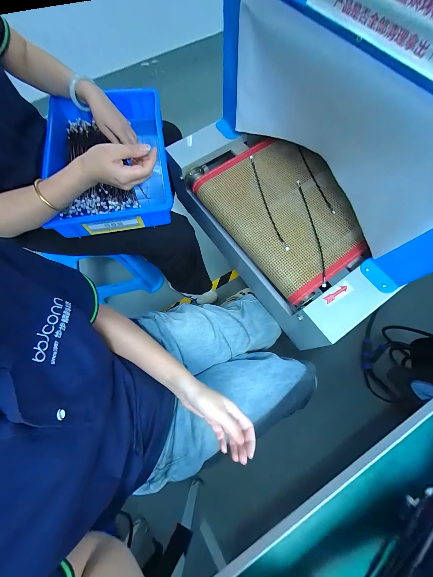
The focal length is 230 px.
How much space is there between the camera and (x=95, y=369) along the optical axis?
1.034ft

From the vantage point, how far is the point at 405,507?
25.2 centimetres

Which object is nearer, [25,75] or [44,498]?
[44,498]

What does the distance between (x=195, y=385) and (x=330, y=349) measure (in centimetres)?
95.9

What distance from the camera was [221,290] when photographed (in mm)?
1098

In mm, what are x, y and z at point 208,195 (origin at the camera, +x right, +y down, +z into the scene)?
(-21, -238, 580)

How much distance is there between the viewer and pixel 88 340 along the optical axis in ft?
1.03

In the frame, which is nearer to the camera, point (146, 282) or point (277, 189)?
point (277, 189)

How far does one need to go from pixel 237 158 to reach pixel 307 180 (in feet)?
0.63

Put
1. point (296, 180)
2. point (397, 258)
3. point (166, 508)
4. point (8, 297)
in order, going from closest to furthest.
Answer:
1. point (8, 297)
2. point (397, 258)
3. point (296, 180)
4. point (166, 508)

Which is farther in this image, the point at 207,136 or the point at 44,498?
the point at 207,136

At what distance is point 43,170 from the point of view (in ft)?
1.75

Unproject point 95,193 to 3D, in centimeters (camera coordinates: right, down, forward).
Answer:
(-30.2, -23.9, 56.3)

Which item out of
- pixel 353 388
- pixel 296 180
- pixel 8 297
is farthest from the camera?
pixel 353 388

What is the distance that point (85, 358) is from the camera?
0.988ft

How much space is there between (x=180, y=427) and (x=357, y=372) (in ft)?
2.99

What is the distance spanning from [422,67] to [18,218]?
2.714 ft

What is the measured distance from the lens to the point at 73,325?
0.29 m

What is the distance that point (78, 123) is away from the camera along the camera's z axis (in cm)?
67.1

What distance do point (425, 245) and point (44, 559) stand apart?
0.60 meters

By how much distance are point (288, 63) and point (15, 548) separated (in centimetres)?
80.6

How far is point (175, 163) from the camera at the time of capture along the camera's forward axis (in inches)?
23.88

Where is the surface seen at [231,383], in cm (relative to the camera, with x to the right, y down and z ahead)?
(3.3, 21.2, 50.1)
